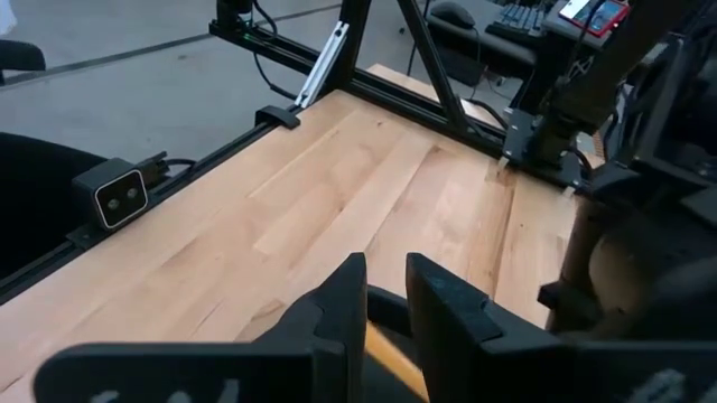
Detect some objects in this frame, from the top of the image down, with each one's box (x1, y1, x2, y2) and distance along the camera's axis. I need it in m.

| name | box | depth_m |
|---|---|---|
| black keyboard | [486, 3, 546, 48] | 0.967 |
| black camera | [73, 158, 149, 231] | 0.294 |

